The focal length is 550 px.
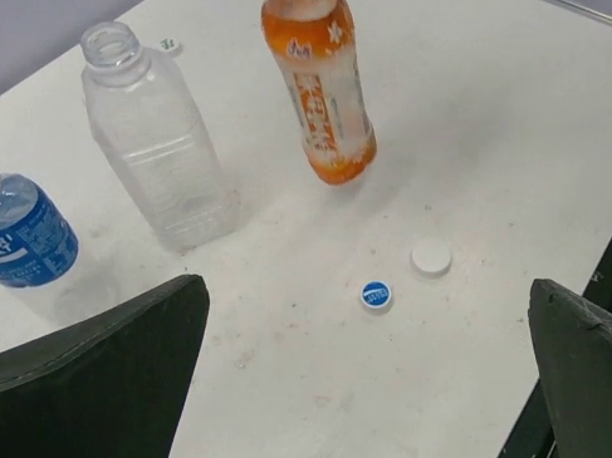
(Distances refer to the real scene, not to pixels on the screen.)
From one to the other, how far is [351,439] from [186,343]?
13.65 inches

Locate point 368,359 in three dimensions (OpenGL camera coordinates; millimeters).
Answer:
(57, -116, -483)

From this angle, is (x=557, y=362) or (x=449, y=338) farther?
(x=449, y=338)

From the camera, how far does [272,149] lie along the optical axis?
24.71 inches

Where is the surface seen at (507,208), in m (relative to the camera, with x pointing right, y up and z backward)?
(0.213, 0.021, -0.552)

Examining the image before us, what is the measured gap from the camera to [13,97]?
0.716m

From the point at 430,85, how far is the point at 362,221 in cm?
21.8

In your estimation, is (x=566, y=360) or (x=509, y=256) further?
(x=509, y=256)

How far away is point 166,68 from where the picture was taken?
1.436 ft

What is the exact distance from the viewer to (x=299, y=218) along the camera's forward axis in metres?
0.572

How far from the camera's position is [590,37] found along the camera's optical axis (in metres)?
0.687

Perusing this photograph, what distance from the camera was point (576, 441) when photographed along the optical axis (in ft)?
0.347

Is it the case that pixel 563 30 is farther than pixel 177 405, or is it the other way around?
pixel 563 30

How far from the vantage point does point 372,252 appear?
54.1 centimetres

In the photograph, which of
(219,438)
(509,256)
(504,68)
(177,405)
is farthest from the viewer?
(504,68)

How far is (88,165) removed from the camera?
25.29 inches

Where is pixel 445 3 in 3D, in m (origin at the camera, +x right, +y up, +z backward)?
(0.198, 0.321, -0.747)

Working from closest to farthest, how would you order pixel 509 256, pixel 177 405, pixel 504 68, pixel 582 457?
pixel 582 457, pixel 177 405, pixel 509 256, pixel 504 68

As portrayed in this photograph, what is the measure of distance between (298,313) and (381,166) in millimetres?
193

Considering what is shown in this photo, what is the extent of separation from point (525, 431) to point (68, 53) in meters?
0.709

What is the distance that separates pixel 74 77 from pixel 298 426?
0.526 meters

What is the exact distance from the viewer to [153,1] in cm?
80.1

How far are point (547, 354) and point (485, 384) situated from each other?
360 mm
